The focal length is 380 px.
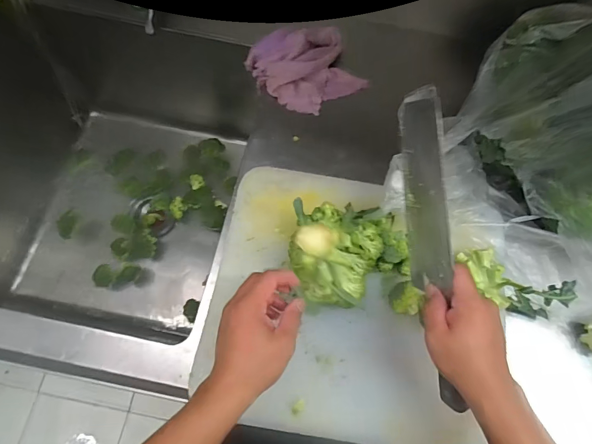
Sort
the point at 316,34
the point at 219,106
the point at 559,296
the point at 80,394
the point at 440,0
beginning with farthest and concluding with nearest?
the point at 80,394 > the point at 219,106 > the point at 440,0 > the point at 316,34 > the point at 559,296

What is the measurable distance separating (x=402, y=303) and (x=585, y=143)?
28.0cm

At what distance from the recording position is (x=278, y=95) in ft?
2.07

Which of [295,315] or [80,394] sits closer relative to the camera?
[295,315]

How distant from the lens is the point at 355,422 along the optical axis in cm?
45.2

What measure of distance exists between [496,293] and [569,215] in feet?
0.47

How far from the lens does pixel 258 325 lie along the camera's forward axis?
370 mm

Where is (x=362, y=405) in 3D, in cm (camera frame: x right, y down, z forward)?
(8.2, 22.4, 45.9)

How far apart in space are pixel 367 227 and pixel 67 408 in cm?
128.4

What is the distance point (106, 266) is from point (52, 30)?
0.49 meters

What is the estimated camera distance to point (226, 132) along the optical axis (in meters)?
1.03

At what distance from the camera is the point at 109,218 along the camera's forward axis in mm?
885

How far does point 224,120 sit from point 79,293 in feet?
1.76

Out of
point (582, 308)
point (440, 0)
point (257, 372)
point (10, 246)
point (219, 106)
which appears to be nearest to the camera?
point (257, 372)

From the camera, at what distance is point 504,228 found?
21.33 inches

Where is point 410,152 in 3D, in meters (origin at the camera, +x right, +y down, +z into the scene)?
(0.119, -0.071, 0.385)

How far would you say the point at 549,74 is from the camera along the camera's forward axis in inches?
16.88

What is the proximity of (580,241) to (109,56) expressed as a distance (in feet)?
3.24

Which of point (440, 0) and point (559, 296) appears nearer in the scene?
point (559, 296)

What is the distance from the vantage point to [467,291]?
35.7cm

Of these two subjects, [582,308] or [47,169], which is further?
[47,169]

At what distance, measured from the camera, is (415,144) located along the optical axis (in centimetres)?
37.5

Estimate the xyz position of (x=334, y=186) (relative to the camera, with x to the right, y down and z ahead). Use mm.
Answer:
(59, -53, 571)
